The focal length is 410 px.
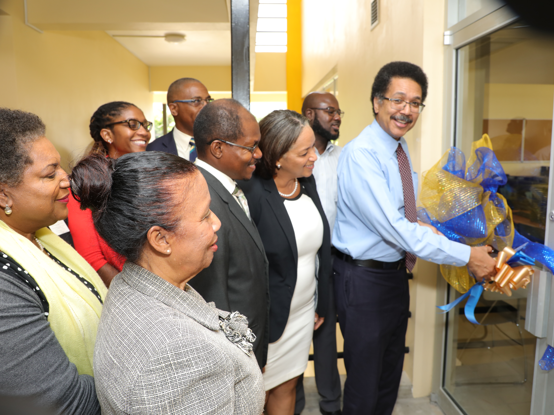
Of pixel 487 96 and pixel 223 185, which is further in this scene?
pixel 487 96

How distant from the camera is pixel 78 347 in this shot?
40.2 inches

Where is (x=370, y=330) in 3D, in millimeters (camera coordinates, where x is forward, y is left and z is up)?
(1943, -450, -591)

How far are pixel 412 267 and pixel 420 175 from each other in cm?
60

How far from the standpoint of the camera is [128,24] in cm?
428

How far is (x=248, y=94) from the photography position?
6.80ft

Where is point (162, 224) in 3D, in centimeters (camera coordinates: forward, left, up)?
(91, 25, -4)

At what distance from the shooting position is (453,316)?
2335 millimetres

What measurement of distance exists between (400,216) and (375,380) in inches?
32.9

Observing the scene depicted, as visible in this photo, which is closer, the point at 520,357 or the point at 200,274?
the point at 200,274

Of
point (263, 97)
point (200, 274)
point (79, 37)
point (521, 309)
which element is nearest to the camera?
point (200, 274)

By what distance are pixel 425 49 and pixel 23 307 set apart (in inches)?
85.7

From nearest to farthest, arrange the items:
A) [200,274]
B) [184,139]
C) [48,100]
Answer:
[200,274]
[184,139]
[48,100]

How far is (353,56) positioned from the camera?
4.31 metres

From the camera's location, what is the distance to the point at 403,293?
2016 mm

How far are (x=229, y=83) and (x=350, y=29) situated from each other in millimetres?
5003

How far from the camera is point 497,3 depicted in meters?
0.20

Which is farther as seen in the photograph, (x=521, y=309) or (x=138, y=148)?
(x=138, y=148)

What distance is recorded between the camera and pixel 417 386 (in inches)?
98.7

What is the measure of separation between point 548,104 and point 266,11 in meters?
10.2

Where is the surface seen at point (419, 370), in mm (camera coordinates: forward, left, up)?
(2487, -876, -1006)

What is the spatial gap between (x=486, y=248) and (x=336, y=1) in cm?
458

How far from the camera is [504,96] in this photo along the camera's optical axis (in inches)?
73.4
